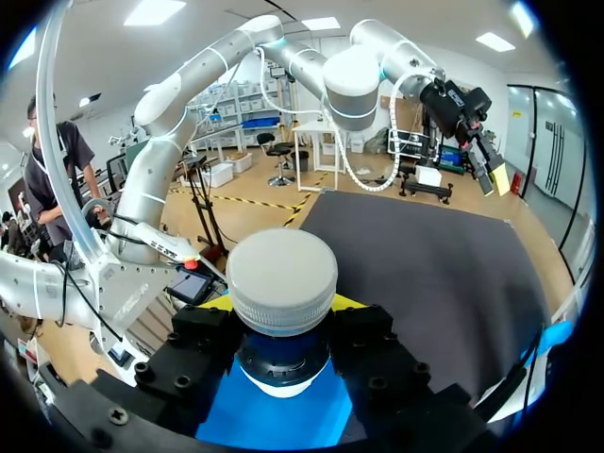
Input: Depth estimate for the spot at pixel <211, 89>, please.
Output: About 408.2 cm.
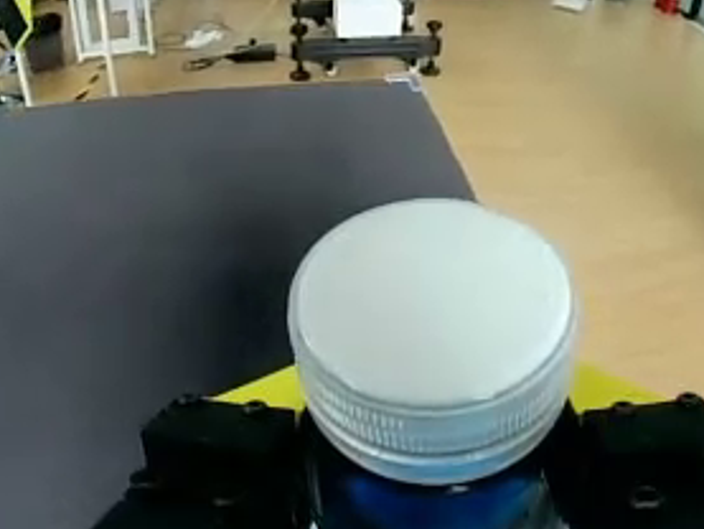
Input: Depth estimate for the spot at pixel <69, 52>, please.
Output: About 254.0 cm.
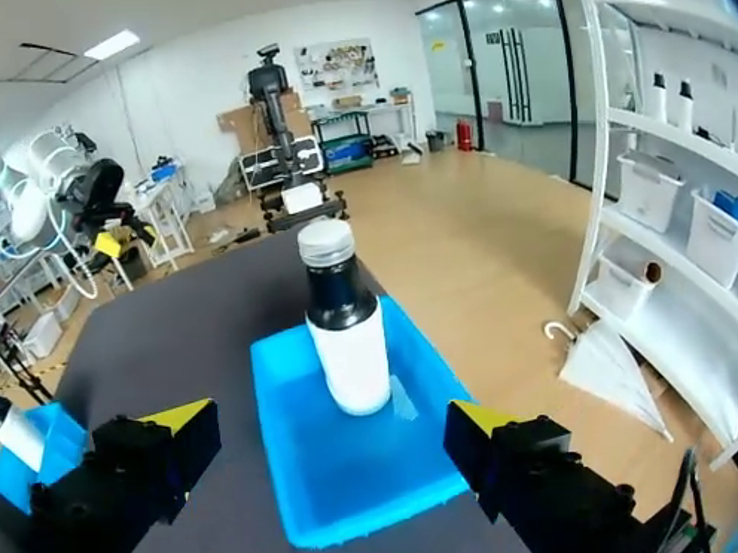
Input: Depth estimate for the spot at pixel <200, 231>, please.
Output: About 310.2 cm.
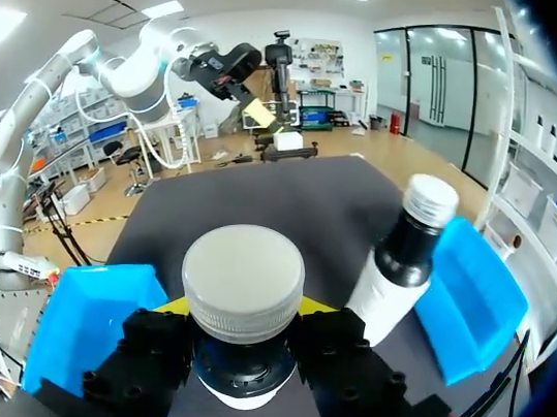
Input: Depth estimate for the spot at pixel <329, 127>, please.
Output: About 374.6 cm.
